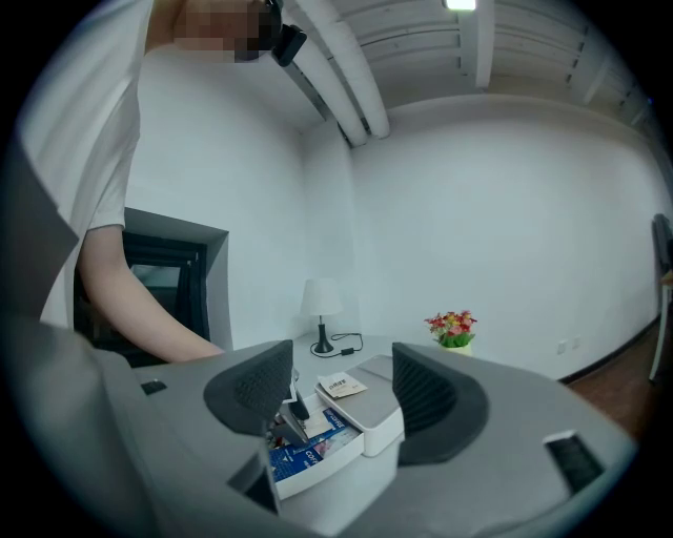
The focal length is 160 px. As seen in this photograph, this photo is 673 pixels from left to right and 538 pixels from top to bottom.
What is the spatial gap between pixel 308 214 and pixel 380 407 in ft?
4.020

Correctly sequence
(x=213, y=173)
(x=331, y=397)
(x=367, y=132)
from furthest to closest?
(x=367, y=132) → (x=213, y=173) → (x=331, y=397)

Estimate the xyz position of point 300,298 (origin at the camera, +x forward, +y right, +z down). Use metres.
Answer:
(1.055, -0.263, 0.223)

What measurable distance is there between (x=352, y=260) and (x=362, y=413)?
2.800ft

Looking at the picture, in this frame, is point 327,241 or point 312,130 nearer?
point 327,241

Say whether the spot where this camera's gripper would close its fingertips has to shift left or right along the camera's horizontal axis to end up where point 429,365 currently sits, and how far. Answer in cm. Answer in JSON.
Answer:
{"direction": "right", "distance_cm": 4.8}

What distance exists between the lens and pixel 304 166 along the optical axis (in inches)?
50.07

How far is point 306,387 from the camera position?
17.44 inches

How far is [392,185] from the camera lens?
1.134m

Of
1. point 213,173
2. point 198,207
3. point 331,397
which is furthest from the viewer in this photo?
point 213,173

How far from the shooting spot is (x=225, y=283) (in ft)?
2.027

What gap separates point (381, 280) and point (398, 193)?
0.673 metres

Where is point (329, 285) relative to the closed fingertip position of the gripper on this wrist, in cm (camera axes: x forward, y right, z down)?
(63.8, -3.6, 3.7)

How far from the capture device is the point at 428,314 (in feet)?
3.196

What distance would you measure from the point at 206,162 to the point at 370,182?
1133 millimetres

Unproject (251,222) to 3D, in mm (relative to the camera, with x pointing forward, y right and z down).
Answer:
(772, -466, -237)

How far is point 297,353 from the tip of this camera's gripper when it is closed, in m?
0.755

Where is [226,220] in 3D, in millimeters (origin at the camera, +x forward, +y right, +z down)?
(636, -524, -216)

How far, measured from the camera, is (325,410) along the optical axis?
0.291 metres

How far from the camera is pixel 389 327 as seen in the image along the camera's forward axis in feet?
3.528

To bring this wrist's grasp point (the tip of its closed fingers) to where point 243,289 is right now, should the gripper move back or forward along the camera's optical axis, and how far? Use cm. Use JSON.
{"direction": "forward", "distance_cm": 57.6}

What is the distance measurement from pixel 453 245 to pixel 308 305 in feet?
3.260

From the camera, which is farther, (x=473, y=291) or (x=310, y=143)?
(x=310, y=143)

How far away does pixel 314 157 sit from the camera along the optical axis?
123.7 cm

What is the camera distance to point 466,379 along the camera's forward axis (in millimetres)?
41

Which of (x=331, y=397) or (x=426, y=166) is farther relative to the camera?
(x=426, y=166)

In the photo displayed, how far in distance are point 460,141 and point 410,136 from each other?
1.371 ft
